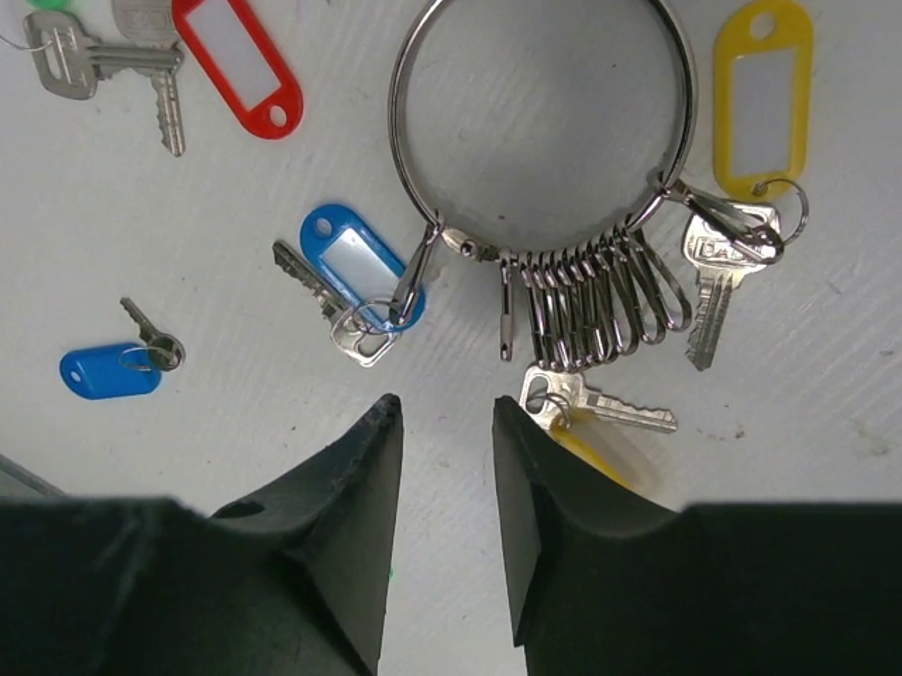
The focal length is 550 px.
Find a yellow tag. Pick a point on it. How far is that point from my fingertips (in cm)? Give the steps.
Where the fingertips would meet: pixel (447, 407), depth ≈ 14.9 cm
Yellow tag: pixel (765, 42), depth ≈ 13.5 cm
Forward = object depth - fingertip depth = 13.5 - 14.9 = -1.4 cm
Right of the fingertips ≈ 7.9 cm
Down from the fingertips ≈ -9.2 cm
Distance = sqrt(forward^2 + right^2 + down^2) = sqrt((-1.4)^2 + 7.9^2 + (-9.2)^2) = 12.2 cm
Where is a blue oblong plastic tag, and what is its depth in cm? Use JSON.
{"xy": [95, 372], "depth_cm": 22.3}
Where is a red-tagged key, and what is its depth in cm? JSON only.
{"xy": [223, 34], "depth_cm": 15.9}
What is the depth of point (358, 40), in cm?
15.5
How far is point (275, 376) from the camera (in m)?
0.209
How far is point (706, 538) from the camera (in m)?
0.034
